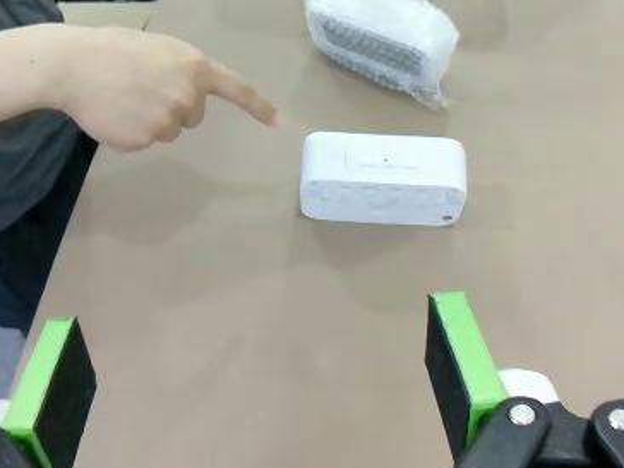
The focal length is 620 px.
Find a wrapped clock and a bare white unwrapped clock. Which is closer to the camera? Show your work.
Wrapped clock: pixel (383, 31), depth ≈ 57.2 cm
Bare white unwrapped clock: pixel (383, 180), depth ≈ 47.9 cm
Compare the depths: 47.9 < 57.2
Closer to the camera: bare white unwrapped clock
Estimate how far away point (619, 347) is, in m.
0.44
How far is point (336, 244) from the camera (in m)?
0.53
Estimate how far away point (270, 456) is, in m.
0.42
